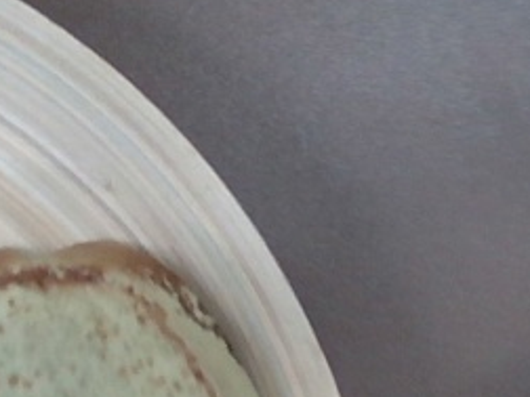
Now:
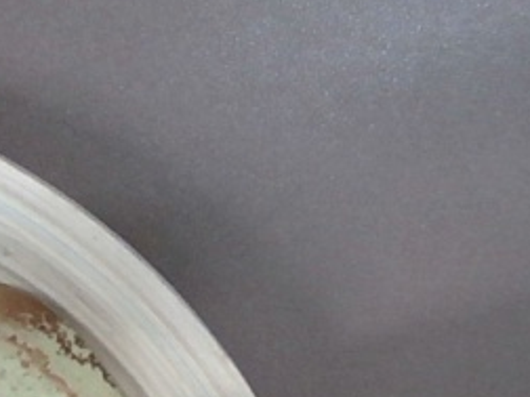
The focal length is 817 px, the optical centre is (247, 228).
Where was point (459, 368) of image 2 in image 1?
[503, 316]
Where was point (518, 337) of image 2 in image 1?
out of view
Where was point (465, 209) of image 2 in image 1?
[504, 134]
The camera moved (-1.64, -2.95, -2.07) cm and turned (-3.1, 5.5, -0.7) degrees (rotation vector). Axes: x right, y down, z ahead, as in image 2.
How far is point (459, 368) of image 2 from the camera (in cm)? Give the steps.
In image 1: (503, 316)
Lens distortion: small
With the camera's turn undone = (503, 316) rotated by (3.1, -5.5, 0.7) degrees = (417, 272)
Shift in y = 272 − 368 = -96 px
Pixels from centre = 272 − 228 = 44 px
Depth = (focal length × move down − pixels from centre × move ahead) / shift = (817 × (-2.95) − 44 × (-2.07)) / (-96) = (-2410.15 − (-91.08)) / (-96) = -2319.07 / (-96) = 24.2 cm
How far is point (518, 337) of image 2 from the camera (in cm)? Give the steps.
In image 1: out of view, so can't triangulate
Depth by eye ≈ 24.1 cm
